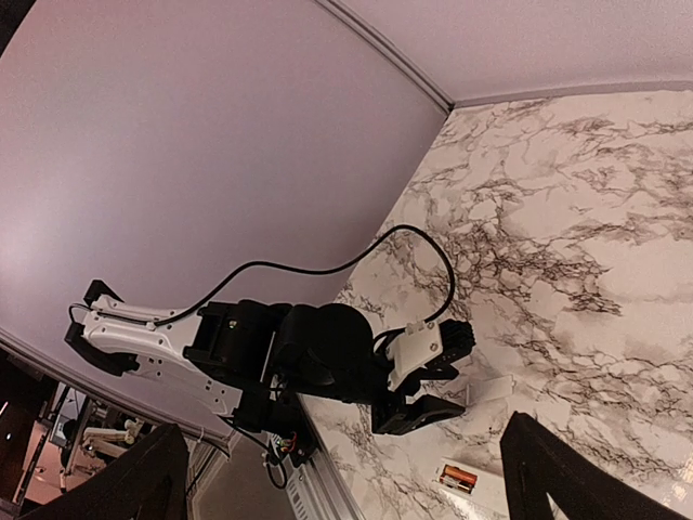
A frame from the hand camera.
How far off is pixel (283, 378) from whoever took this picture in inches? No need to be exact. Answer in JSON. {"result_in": 13}
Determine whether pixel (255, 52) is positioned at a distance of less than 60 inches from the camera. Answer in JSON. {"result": true}
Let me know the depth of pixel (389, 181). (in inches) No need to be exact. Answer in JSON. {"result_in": 34}
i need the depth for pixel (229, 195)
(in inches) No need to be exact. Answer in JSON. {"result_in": 29}
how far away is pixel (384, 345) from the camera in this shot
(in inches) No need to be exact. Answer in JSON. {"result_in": 16}
